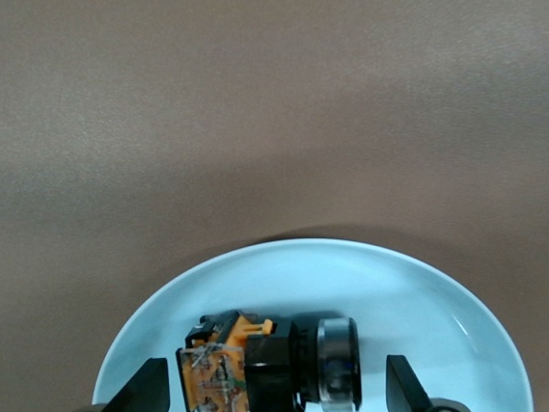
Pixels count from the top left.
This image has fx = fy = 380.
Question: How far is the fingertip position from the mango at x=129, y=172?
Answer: no mango in this image

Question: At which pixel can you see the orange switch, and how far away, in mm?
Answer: x=272, y=377, 134 millimeters

